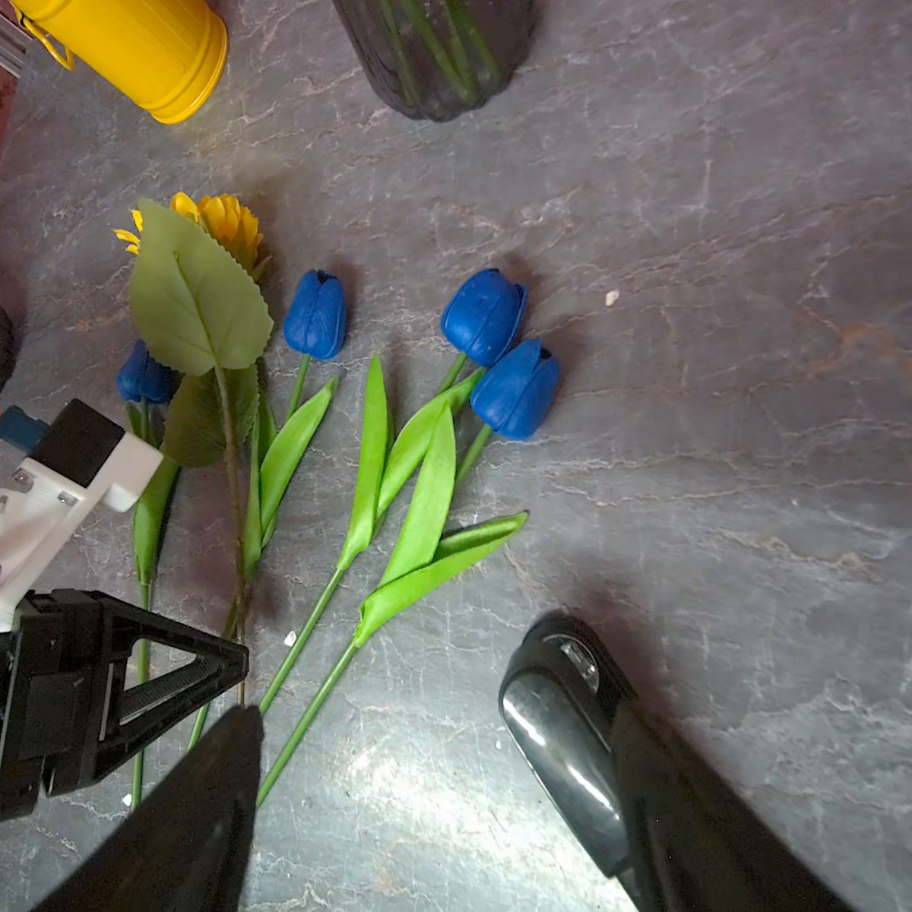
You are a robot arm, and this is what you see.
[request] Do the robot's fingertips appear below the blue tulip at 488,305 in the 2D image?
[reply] Yes.
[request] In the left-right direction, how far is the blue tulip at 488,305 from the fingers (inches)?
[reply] 1.0 inches right.
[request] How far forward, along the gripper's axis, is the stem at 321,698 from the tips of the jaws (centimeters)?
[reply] Approximately 12.4 centimeters.
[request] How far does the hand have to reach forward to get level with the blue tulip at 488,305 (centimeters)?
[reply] Approximately 17.8 centimeters.
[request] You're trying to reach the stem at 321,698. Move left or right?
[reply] Left.
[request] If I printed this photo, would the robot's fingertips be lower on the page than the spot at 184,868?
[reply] No.
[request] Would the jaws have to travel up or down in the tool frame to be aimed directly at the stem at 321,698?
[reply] Down.
